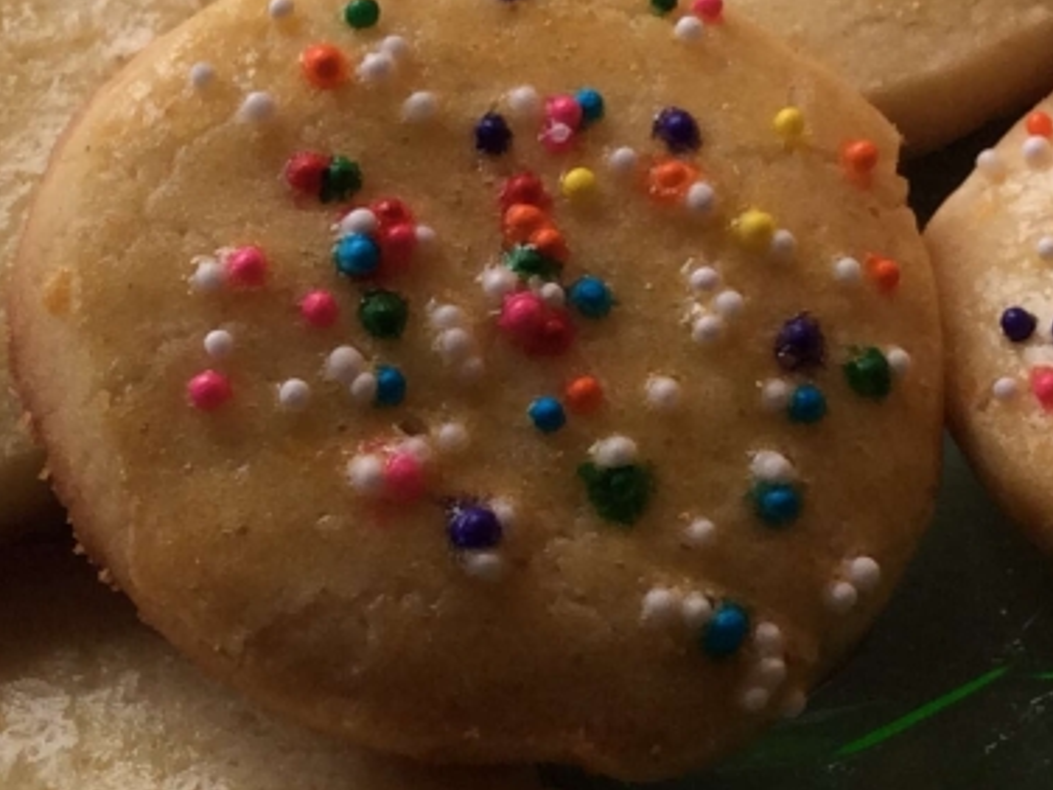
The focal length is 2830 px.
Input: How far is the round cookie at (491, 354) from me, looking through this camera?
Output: roughly 18 cm
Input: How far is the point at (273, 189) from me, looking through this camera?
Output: roughly 18 cm
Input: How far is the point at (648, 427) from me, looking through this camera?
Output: roughly 18 cm
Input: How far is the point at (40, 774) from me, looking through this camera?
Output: roughly 19 cm
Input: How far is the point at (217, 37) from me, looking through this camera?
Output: roughly 19 cm
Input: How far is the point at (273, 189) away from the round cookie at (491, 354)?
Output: roughly 2 cm
